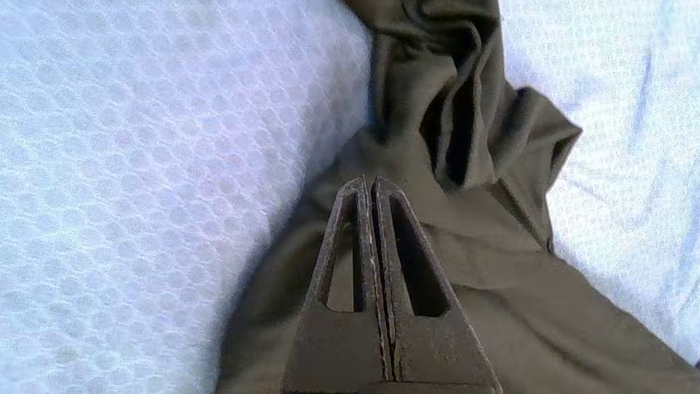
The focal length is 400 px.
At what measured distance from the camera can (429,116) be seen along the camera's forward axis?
18.6 centimetres

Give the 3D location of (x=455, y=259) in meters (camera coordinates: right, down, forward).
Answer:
(0.055, 0.033, 0.211)

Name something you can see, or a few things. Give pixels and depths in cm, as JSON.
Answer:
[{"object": "sleeve folds", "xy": [456, 101], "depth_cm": 18.6}]

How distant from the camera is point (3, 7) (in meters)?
0.12

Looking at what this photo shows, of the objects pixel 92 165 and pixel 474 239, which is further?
pixel 474 239

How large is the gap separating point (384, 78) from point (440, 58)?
0.03 metres

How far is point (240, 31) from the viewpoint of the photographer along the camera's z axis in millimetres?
156

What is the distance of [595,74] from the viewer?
0.26 metres

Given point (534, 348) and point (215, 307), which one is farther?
point (534, 348)

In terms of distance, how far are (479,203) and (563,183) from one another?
3.32 inches

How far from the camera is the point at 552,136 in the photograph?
219 mm

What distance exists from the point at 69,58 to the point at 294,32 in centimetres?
8.3

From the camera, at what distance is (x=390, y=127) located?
180 millimetres

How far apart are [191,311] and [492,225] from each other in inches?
6.01

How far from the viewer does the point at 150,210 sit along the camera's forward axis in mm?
150

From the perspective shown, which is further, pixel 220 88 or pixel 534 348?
pixel 534 348

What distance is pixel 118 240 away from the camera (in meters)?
0.15

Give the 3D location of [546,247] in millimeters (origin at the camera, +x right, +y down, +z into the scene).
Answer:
(121, 31, 251)
